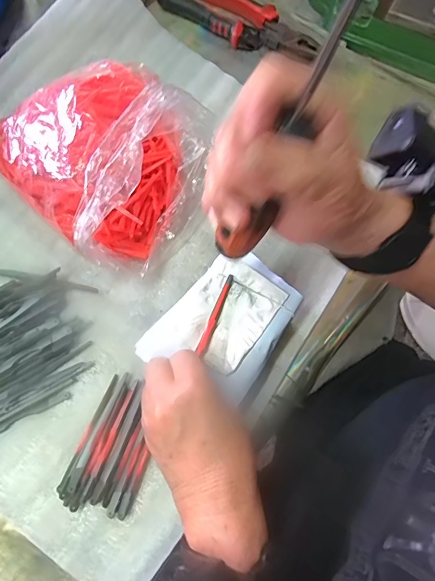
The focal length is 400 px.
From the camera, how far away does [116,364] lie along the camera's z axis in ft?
1.161

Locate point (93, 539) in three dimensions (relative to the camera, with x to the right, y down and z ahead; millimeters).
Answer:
(-98, 197, 303)

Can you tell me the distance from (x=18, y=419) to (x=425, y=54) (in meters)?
0.596

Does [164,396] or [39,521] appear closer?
[164,396]

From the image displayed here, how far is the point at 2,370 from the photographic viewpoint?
332mm

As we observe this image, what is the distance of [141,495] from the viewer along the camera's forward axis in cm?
31.9

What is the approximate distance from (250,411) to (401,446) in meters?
0.128

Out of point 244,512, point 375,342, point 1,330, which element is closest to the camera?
point 244,512

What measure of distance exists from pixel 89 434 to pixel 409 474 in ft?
0.771

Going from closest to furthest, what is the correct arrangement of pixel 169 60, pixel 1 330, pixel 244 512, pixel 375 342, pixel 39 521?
pixel 244 512 < pixel 39 521 < pixel 1 330 < pixel 375 342 < pixel 169 60

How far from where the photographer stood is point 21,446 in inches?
12.71

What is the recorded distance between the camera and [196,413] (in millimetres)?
240

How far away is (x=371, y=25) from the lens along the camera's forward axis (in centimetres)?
50.3

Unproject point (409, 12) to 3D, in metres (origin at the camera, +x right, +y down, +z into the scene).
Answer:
(0.214, -0.313, 0.482)

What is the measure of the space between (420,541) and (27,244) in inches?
14.98

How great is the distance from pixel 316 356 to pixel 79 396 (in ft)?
0.723

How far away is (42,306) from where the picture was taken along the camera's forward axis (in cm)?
35.9

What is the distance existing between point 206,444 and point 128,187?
0.202 metres

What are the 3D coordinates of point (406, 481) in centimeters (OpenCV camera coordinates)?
(10.2, 10.5, 23.0)

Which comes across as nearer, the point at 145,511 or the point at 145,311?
the point at 145,511

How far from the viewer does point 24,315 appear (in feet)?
1.160

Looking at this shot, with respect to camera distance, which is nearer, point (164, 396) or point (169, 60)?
point (164, 396)

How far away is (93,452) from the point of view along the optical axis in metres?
0.320
